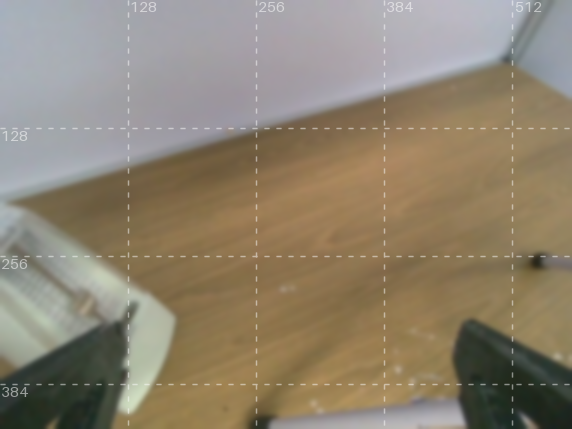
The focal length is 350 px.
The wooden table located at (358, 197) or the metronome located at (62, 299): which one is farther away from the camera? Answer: The more distant is the wooden table.
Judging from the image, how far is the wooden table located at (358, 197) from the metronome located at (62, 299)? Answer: It comes to 34.9 cm.
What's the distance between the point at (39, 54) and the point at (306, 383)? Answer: Straight line: 42.9 cm.
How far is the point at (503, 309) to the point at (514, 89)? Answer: About 46.9 cm.
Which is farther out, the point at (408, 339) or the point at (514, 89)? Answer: The farther one is the point at (514, 89).
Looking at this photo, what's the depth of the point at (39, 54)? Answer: Depth: 36.5 cm.
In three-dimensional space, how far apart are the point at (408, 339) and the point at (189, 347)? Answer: My estimate is 21.5 cm.
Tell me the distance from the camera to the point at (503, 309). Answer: 37.0 cm or so.
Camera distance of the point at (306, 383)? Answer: 31.9 cm from the camera.
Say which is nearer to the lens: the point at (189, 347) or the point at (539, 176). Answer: The point at (189, 347) sits closer.
